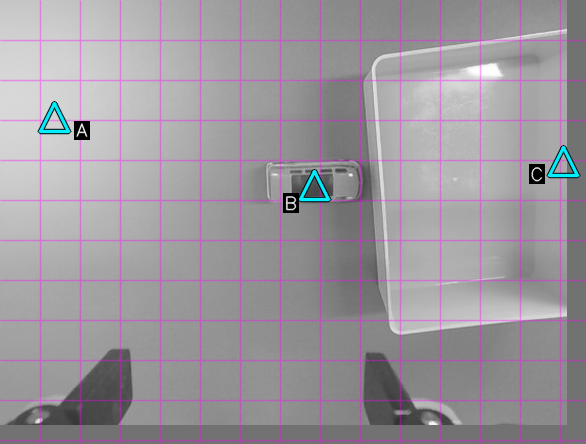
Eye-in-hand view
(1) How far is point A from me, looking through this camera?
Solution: ~518 mm
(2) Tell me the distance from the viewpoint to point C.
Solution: ~484 mm
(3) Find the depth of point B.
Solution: ~484 mm
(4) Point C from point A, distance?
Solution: ~647 mm
